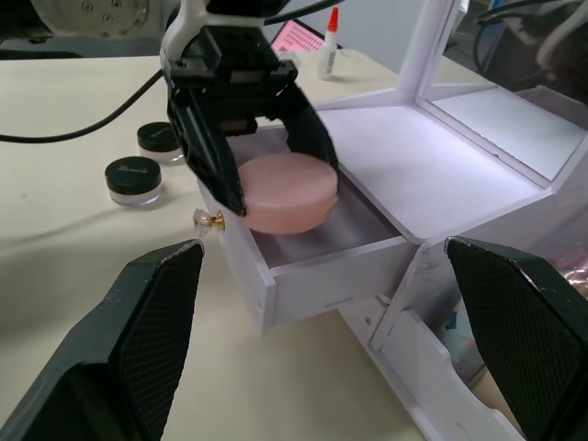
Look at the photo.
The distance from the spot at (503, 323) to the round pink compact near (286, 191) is 11.1 cm.
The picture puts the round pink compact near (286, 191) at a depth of 17.1 cm.
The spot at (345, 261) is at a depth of 18.7 cm.
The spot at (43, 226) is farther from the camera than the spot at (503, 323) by 24.9 cm.
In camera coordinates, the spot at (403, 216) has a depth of 21.3 cm.
